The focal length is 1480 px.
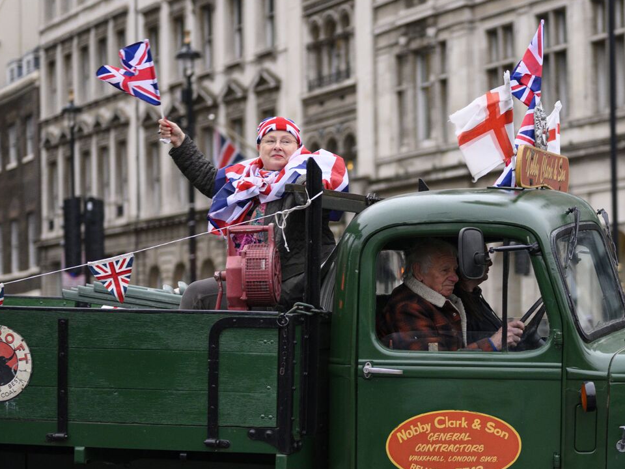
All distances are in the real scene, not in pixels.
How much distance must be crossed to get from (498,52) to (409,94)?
3.94m

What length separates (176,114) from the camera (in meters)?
52.7

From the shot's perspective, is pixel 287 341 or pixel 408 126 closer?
pixel 287 341

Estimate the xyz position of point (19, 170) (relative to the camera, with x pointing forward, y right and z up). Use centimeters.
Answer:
(6500, -1270, 275)

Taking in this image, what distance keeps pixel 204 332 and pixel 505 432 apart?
1374 millimetres

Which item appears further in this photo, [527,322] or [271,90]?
[271,90]

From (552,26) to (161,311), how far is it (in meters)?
29.1

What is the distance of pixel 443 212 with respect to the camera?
21.6ft

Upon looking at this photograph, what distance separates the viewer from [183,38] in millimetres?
52600

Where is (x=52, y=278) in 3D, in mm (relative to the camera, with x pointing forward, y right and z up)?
(59375, -10316, -1752)

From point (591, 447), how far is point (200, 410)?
5.56 feet

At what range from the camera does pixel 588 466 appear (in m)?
6.28

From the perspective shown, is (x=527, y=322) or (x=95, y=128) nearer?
(x=527, y=322)

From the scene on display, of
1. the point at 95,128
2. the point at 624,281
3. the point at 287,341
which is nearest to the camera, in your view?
the point at 287,341

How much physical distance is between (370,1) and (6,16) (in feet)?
99.0

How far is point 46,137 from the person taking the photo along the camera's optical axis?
62.8 meters

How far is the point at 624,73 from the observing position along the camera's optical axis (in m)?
32.5

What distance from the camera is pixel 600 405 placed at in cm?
628

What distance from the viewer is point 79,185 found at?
6103cm

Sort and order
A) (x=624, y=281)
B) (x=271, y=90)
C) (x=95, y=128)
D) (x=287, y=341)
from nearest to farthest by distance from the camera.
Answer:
(x=287, y=341)
(x=624, y=281)
(x=271, y=90)
(x=95, y=128)

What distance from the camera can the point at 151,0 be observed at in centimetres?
5555

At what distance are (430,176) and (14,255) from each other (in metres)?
31.3

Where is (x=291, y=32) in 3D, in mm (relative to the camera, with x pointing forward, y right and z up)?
(45968, -627, 6249)
